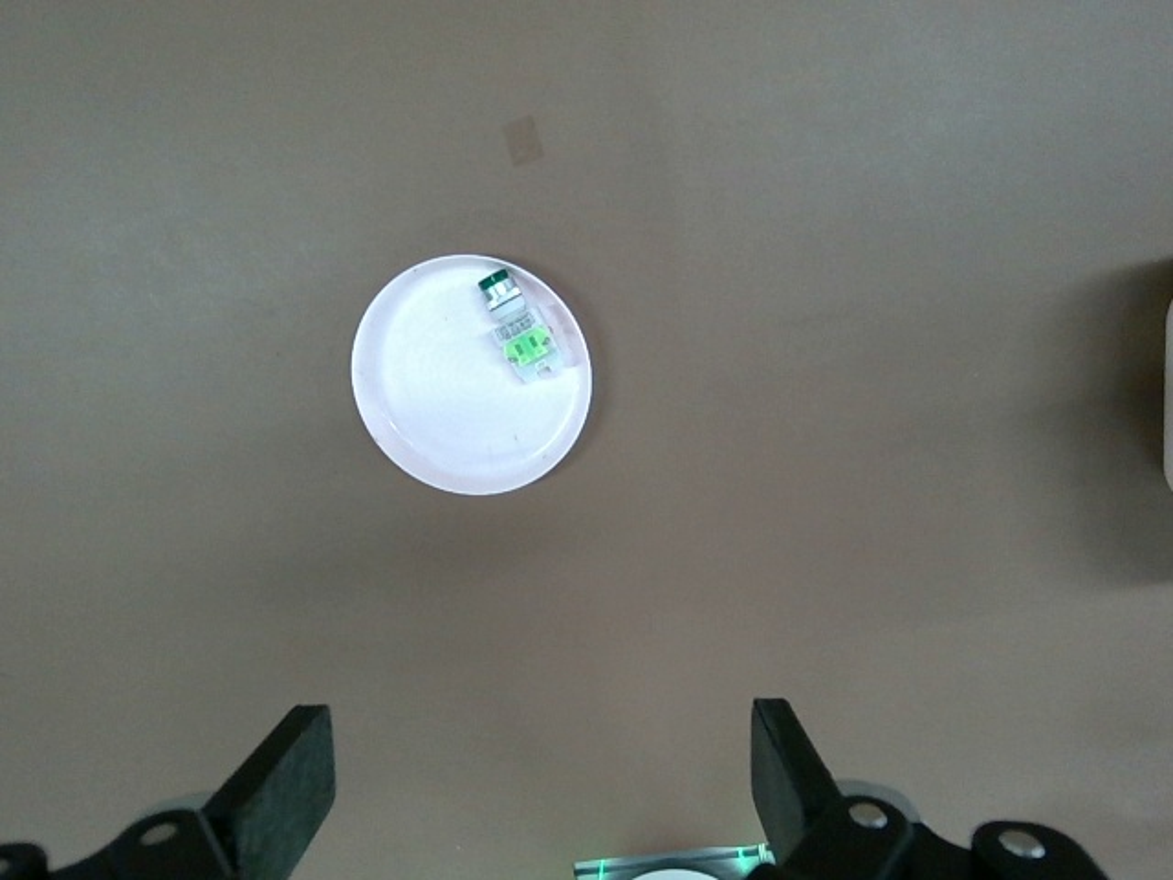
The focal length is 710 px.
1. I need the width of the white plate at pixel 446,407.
I'd put it at 18.4 cm.
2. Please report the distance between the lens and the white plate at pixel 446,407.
The white plate at pixel 446,407 sits about 56.1 cm away.
